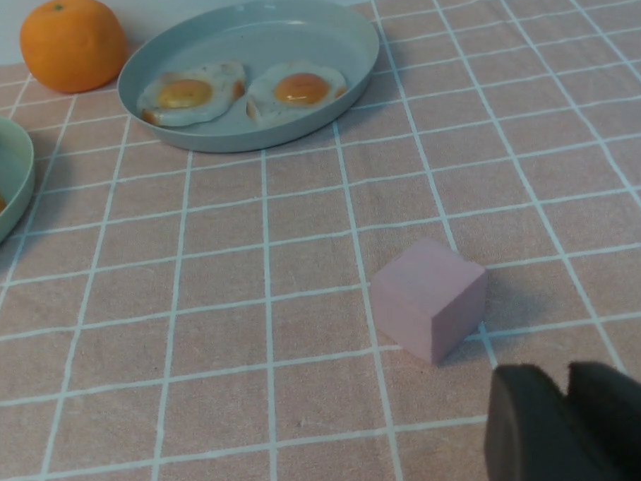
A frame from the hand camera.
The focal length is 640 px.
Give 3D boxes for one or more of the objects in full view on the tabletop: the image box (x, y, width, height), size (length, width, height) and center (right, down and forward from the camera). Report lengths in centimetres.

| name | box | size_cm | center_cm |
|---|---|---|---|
| pink cube | [369, 238, 118, 126] | [3.5, 3.4, 3.7] | [4.6, 2.9, 27.1] |

